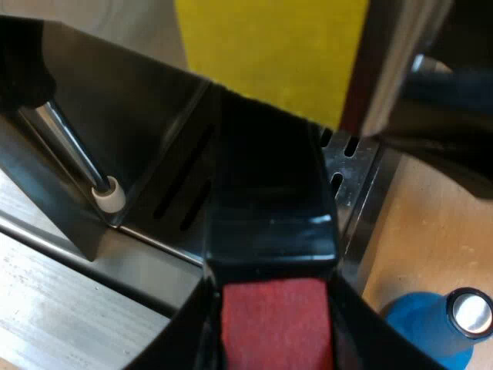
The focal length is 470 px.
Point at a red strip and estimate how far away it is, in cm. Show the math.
Location: (276, 320)
Opposite edges: (222, 324), (330, 324)
Size in the image = 330 - 222 = 108 px
Physical size ≈ 2.0 cm
Distance = focal length × physical size / size in the image = 470 × 2.0 / 108 = 8.7 cm
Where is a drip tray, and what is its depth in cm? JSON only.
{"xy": [165, 217], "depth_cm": 25.0}
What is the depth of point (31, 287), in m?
0.237
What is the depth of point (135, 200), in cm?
25.4
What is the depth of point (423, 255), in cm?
30.1
